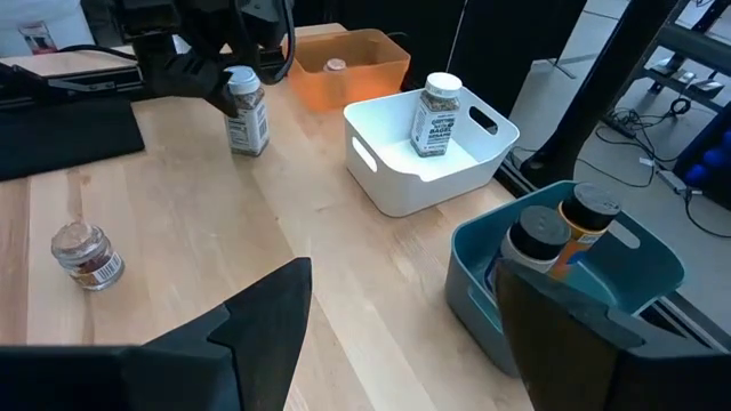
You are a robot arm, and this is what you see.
Q: Would a small rightward shift of the gripper, as seen by the wrist camera, take it away from or toward the white-lidded jar seen at (247,126)?
A: Away from.
Q: If you numbered the white-lidded jar seen at (247,126) and the small spice jar seen at (82,250) from left to right, which would get number 1: the small spice jar seen at (82,250) or the white-lidded jar seen at (247,126)?
A: The small spice jar.
Q: A hand reaching in from which edge of the photo is less likely to knock the blue bin seen at (623,274), right or left?
A: Left.
Q: Right or left: which direction should I push the blue bin seen at (623,274) to close its gap with the photo's centre line?
A: Left.
